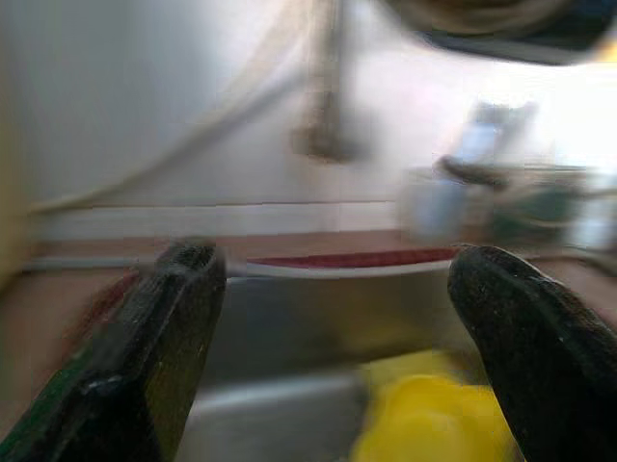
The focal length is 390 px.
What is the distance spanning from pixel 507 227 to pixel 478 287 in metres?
0.370

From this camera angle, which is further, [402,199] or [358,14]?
[402,199]

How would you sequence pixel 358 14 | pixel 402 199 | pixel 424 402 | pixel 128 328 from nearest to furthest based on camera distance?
pixel 128 328 < pixel 424 402 < pixel 358 14 < pixel 402 199

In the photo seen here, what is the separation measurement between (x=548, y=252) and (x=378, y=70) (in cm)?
28.2

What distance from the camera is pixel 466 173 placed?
431 mm

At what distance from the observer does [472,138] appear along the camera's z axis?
40.1 centimetres

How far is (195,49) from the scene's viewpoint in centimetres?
37.7

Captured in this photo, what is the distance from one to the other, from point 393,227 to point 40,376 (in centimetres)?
38.5

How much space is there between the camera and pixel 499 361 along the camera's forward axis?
81 millimetres

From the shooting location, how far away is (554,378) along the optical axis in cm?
6.4

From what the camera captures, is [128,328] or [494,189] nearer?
[128,328]

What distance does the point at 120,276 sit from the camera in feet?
1.153

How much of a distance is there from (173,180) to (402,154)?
269 millimetres

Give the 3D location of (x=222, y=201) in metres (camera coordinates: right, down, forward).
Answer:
(-0.101, -0.031, 0.441)

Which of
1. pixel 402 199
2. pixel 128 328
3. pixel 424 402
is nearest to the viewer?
pixel 128 328

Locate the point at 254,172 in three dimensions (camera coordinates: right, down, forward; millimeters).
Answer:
(-63, -63, 436)

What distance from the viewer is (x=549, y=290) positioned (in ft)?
0.235

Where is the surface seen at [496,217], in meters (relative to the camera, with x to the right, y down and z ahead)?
(0.201, -0.013, 0.420)

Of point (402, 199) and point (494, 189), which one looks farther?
point (402, 199)

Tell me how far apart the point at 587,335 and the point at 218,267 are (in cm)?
7.5

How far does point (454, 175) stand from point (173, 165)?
30.7 centimetres

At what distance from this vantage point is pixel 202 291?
0.273 ft

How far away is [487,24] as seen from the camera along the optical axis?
37.8 cm
